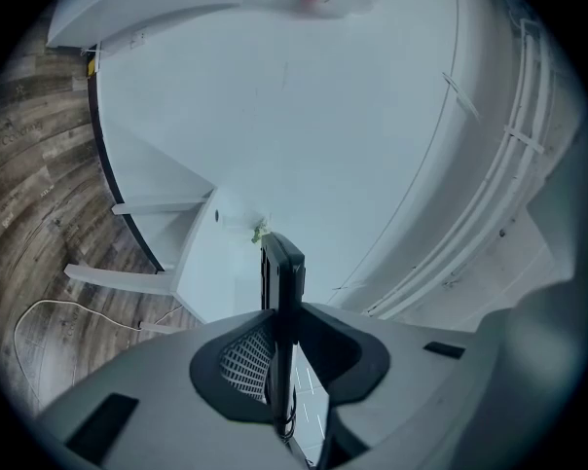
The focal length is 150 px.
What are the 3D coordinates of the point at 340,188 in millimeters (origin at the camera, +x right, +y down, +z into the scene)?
(315, -317, 949)

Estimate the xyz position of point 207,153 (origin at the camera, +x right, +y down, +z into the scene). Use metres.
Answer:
(-0.449, -0.429, 0.638)

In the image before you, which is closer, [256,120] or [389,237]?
[256,120]

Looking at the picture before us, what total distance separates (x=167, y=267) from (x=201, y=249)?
98.7 centimetres

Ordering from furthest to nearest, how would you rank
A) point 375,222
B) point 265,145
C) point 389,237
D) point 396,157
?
1. point 389,237
2. point 375,222
3. point 396,157
4. point 265,145

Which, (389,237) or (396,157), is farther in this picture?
(389,237)

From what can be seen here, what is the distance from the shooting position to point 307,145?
2.366ft

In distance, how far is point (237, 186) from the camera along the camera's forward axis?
799 millimetres

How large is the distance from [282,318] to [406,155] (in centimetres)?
129.8

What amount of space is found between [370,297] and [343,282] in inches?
59.77

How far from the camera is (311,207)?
1.011 m

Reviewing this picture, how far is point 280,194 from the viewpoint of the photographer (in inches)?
35.14

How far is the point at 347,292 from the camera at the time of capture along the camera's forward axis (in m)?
2.346

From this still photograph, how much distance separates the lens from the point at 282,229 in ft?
3.595

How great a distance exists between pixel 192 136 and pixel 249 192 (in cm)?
44.1

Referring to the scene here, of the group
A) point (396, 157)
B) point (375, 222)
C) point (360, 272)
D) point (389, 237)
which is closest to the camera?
point (396, 157)

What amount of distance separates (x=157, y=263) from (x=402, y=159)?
2.180 meters

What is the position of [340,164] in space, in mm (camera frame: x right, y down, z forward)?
(287, -432, 834)

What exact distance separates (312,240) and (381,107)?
1.073 m

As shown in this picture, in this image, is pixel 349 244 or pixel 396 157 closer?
pixel 396 157

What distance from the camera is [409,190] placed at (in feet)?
3.555

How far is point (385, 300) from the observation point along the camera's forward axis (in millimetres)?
1937

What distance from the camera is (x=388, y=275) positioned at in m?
2.334
